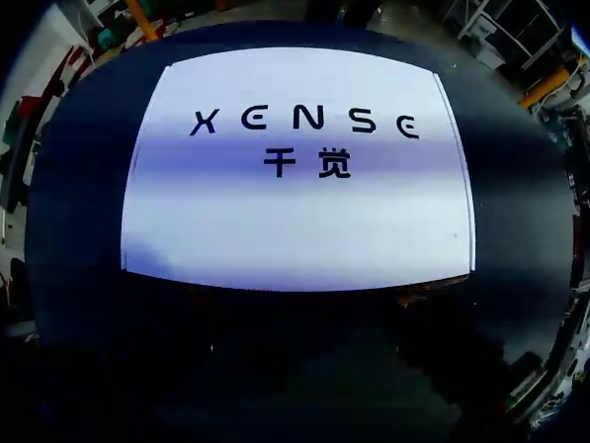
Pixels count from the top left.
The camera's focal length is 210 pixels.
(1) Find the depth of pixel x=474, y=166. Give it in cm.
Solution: 13.1 cm
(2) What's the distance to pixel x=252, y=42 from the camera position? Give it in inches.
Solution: 5.7 in
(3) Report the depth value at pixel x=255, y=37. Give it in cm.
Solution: 14.5 cm
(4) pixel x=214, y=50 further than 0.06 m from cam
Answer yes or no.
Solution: Yes
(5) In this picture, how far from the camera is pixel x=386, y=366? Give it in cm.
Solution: 11.4 cm
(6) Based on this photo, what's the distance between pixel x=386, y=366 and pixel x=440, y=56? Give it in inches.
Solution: 13.0 in
